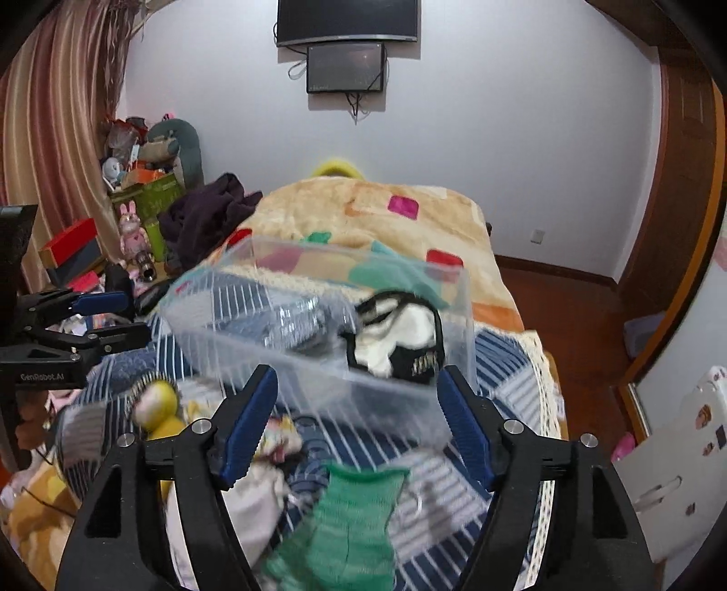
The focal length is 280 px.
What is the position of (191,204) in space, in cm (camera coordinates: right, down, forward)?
(-53.8, -32.2, 77.0)

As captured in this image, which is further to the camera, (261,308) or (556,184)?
(556,184)

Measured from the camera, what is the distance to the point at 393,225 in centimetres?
64.6

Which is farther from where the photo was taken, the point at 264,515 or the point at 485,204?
the point at 485,204

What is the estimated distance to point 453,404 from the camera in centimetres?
9.3

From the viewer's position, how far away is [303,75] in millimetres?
1119

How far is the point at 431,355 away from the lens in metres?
0.218

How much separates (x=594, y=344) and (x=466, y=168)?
3.965 feet

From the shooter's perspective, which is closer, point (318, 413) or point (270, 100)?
point (318, 413)

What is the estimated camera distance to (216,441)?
6.6cm

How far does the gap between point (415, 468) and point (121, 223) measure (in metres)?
1.238

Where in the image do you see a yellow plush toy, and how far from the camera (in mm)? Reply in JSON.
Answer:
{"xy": [157, 405], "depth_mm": 175}

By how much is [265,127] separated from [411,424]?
1670 mm

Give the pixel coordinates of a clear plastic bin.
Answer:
[236,337]

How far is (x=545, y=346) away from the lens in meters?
1.124

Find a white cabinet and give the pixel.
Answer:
(673, 468)

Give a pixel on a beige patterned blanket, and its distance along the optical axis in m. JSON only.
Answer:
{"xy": [373, 214], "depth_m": 0.691}

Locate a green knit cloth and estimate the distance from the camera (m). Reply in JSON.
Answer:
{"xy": [350, 523], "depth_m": 0.130}

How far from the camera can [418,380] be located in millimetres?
203

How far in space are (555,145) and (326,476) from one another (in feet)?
5.907

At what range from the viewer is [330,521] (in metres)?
0.132

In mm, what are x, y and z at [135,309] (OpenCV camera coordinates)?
(-623, 21, 618)
